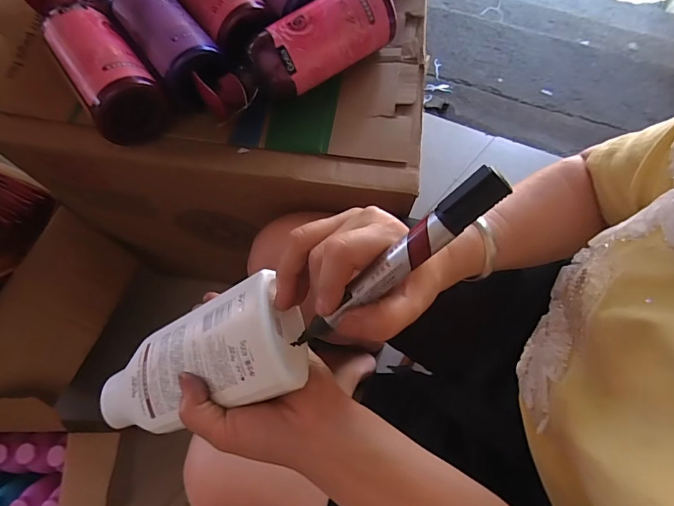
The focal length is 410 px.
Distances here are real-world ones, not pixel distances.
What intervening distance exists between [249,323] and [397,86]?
0.350m

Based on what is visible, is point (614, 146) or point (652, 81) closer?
point (614, 146)

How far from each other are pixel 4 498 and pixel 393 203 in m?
0.717

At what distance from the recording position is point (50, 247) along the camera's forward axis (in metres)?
0.647

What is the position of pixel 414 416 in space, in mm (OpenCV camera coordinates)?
(84, 179, 453)

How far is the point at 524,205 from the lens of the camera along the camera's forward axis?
1.100ft

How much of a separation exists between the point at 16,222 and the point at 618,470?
77.4 cm

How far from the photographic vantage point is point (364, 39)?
445 mm

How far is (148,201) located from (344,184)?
27.4 centimetres

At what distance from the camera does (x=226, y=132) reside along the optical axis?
17.86 inches

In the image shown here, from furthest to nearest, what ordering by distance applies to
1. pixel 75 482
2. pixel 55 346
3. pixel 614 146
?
pixel 55 346 > pixel 75 482 > pixel 614 146

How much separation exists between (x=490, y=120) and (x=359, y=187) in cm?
78.3

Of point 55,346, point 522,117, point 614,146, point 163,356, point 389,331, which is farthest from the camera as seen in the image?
point 522,117

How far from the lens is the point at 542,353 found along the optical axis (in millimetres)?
316

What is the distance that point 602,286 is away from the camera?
0.273 metres

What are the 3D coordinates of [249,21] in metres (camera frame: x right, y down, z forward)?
(-0.095, -0.252, 0.446)

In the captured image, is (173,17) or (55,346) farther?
(55,346)

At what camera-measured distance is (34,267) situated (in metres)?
0.633

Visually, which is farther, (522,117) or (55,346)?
(522,117)

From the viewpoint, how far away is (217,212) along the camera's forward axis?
1.773 ft

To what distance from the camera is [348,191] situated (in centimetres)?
44.6

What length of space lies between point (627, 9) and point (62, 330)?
2170 millimetres

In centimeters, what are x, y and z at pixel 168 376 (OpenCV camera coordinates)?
(-12.2, 9.0, 29.4)
